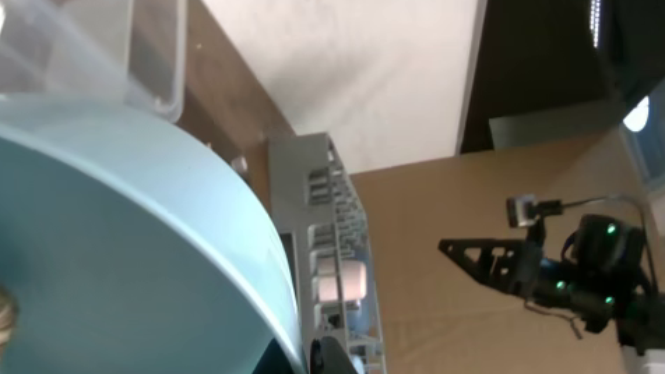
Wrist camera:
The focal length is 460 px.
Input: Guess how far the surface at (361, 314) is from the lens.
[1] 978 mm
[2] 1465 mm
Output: 1
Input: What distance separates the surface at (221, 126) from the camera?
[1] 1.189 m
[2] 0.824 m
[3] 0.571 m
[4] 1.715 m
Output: 3
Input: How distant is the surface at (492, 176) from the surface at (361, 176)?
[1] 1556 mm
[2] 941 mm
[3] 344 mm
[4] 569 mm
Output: 3
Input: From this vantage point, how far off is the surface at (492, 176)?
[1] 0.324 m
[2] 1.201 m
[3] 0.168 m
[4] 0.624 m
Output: 2
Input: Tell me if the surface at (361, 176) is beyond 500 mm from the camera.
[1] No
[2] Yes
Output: 2
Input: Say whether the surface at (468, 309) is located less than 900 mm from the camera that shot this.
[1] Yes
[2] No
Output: 2
